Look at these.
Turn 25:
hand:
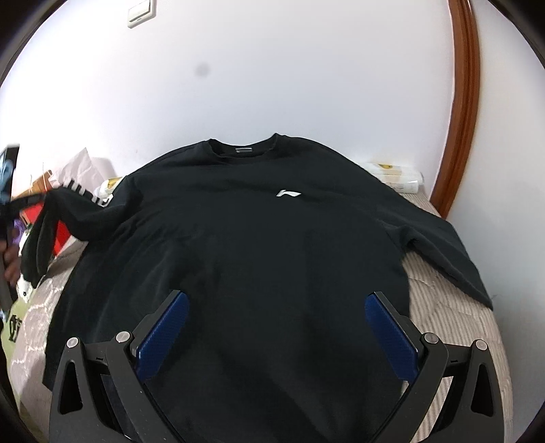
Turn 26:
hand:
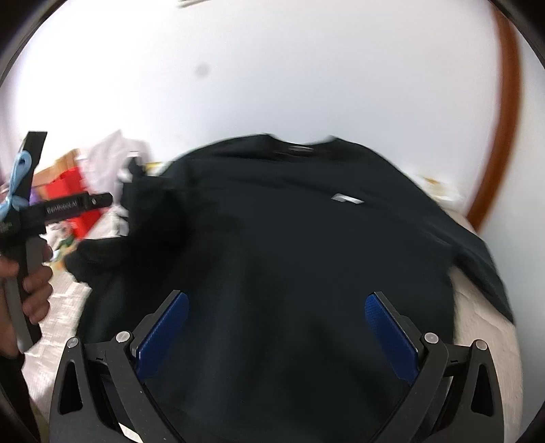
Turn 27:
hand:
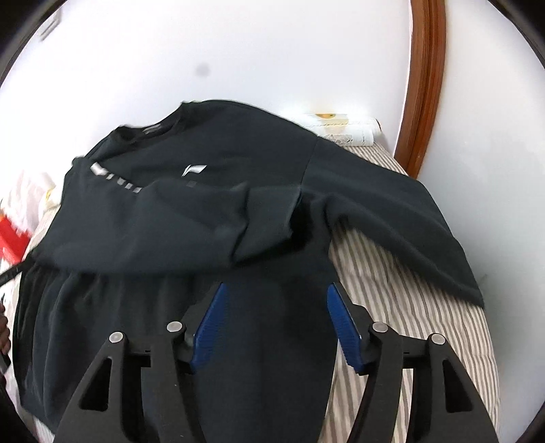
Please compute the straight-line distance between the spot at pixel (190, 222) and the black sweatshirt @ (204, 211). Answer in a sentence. Taking depth into account, the spot at pixel (190, 222) and the black sweatshirt @ (204, 211) are 18 mm apart.
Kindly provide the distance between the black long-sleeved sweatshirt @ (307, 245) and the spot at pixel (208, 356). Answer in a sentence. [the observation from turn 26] The vector from the black long-sleeved sweatshirt @ (307, 245) to the spot at pixel (208, 356) has a length of 196 mm.
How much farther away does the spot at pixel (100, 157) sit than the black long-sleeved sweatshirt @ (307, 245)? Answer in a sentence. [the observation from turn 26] The extra depth of the spot at pixel (100, 157) over the black long-sleeved sweatshirt @ (307, 245) is 139 mm.
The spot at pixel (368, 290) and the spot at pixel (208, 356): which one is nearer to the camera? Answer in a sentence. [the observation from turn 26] In the comparison between the spot at pixel (368, 290) and the spot at pixel (208, 356), the closer to the camera is the spot at pixel (208, 356).
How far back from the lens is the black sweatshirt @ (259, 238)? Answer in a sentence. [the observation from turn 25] The black sweatshirt @ (259, 238) sits 312 mm from the camera.
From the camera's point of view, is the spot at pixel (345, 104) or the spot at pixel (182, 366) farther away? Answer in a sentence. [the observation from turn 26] Depth comparison of the spot at pixel (182, 366) and the spot at pixel (345, 104): the farther is the spot at pixel (345, 104).
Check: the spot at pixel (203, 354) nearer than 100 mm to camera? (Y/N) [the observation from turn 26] N
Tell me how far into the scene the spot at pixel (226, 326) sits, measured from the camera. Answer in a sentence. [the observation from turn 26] Seen from the camera, the spot at pixel (226, 326) lies at a depth of 203 mm.
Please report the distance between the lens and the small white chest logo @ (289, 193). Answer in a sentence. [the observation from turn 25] The estimated depth of the small white chest logo @ (289, 193) from the camera is 397 mm.
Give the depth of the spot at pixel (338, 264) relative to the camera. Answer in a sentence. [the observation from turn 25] The z-distance from the camera to the spot at pixel (338, 264) is 263 mm.
